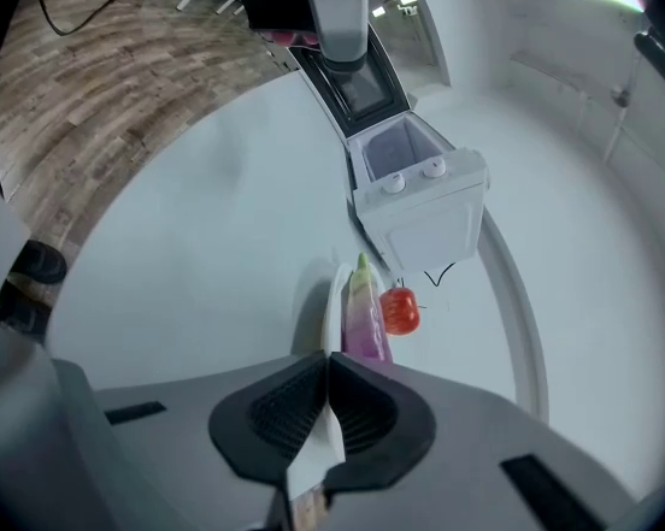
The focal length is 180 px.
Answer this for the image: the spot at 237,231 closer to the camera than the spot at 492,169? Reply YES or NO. YES
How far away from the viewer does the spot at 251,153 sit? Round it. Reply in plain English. From the look of it, the spot at 251,153 is 0.14 m from the camera.
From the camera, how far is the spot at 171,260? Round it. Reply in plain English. From the lens, the spot at 171,260 is about 0.07 m away.
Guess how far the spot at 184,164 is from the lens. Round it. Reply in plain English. From the look of it, the spot at 184,164 is 0.08 m from the camera.
